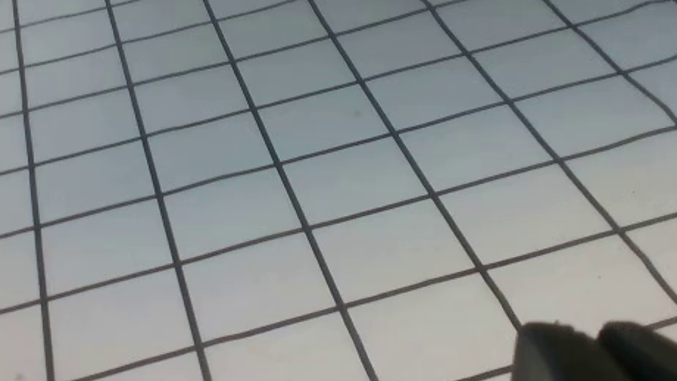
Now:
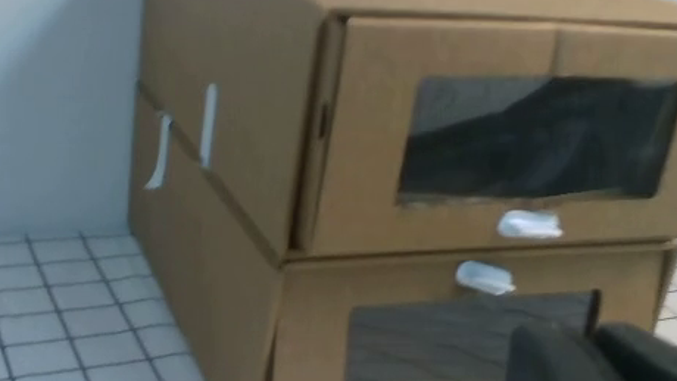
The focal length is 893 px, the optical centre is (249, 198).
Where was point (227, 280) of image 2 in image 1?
out of view
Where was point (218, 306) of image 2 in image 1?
out of view
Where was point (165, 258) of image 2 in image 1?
out of view
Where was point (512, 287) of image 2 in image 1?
out of view
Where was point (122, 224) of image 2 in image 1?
out of view
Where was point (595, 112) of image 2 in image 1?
out of view
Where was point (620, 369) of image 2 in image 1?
on the gripper
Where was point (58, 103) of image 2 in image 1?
out of view
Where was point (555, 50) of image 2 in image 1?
out of view
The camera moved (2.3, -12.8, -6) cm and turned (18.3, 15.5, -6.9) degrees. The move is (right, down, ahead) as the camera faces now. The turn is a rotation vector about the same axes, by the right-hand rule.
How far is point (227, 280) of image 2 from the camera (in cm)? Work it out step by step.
Same point in image 1: out of view, so can't triangulate
Depth by eye ~ 56.5 cm
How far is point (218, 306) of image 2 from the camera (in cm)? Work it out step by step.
Same point in image 1: out of view, so can't triangulate
Depth by eye ~ 58.6 cm
